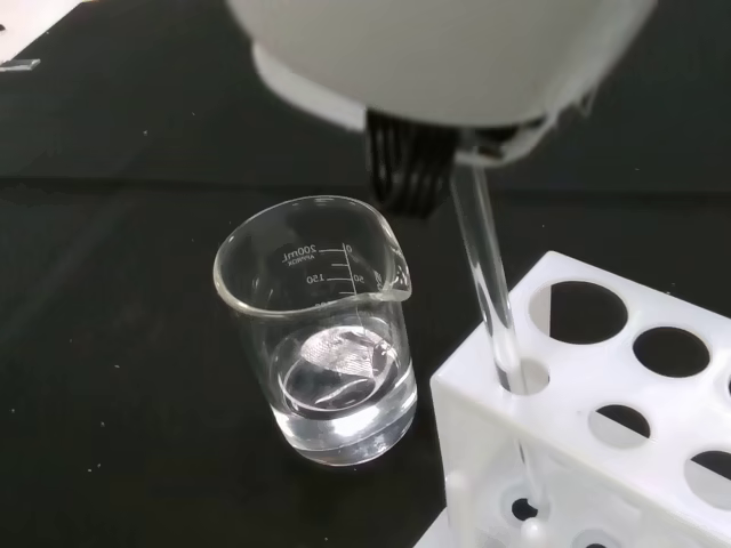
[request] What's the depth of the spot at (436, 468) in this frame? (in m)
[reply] 0.291
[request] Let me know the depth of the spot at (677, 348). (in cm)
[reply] 31.2
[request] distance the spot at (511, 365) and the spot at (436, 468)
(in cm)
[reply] 10.1
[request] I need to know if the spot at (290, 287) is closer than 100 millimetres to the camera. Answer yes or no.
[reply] No
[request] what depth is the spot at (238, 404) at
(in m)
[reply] 0.332
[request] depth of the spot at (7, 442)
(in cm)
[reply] 33.7
